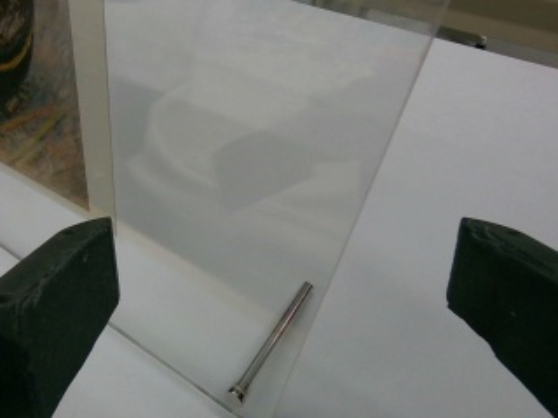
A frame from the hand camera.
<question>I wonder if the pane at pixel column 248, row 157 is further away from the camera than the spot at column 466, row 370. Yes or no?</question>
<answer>Yes.</answer>
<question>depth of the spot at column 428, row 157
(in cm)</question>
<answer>27.2 cm.</answer>
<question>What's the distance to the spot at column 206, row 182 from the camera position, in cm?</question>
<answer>23.1 cm.</answer>
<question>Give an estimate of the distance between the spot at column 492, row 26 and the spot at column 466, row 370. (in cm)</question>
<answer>136.0 cm.</answer>
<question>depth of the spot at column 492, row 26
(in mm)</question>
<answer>1221 mm.</answer>
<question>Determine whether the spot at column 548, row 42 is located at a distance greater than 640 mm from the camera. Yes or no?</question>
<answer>Yes.</answer>
